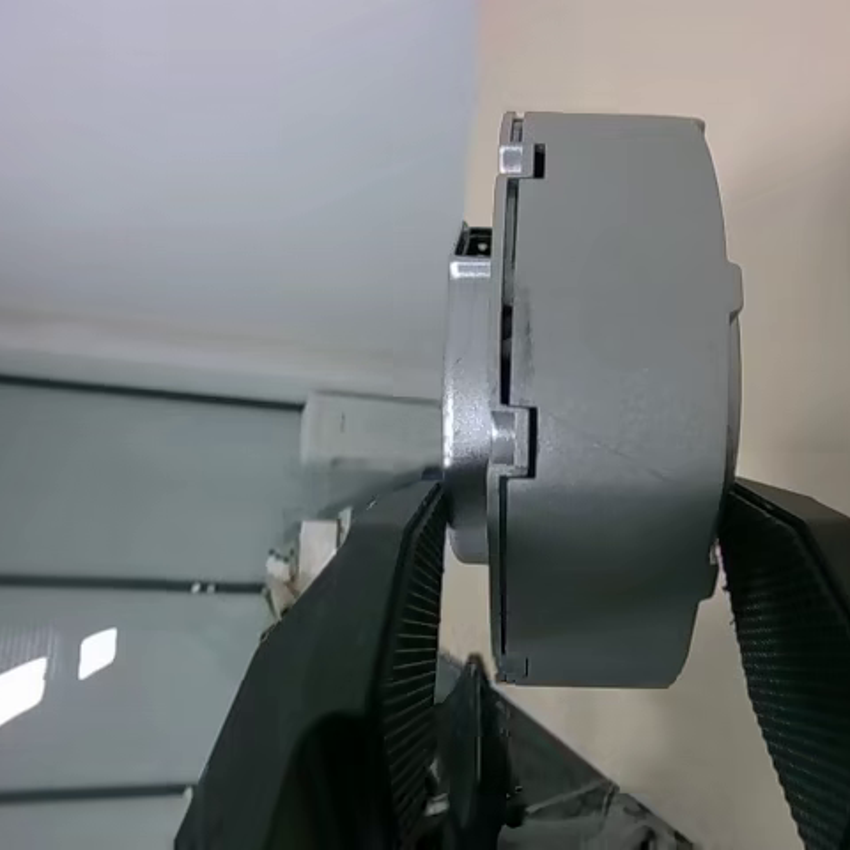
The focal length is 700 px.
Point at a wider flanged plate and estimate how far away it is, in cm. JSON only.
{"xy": [590, 385], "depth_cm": 8.6}
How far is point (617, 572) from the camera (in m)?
0.09
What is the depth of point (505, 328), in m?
0.09
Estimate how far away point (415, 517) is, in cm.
8.3
